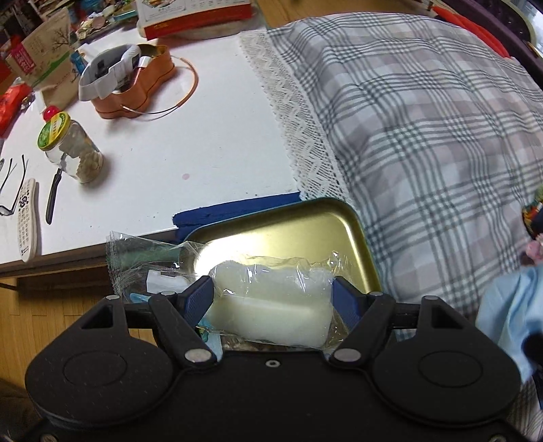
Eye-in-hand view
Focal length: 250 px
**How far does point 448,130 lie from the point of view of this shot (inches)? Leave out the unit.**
10.1

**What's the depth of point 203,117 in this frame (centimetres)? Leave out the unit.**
37.0

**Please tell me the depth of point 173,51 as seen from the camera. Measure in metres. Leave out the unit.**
0.440

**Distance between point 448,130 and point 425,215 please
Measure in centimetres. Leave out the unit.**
13.1

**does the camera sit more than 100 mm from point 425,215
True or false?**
True.

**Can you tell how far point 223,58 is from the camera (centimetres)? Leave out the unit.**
42.4

